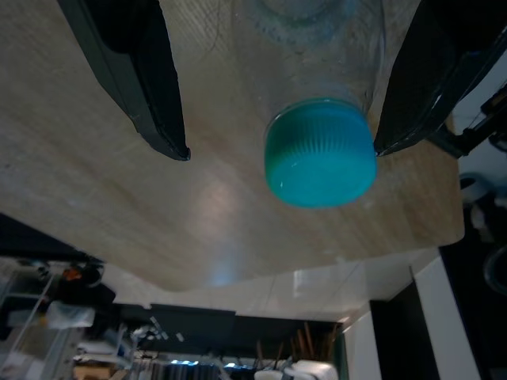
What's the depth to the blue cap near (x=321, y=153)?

8.1 centimetres

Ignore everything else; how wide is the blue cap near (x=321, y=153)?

3.0 centimetres

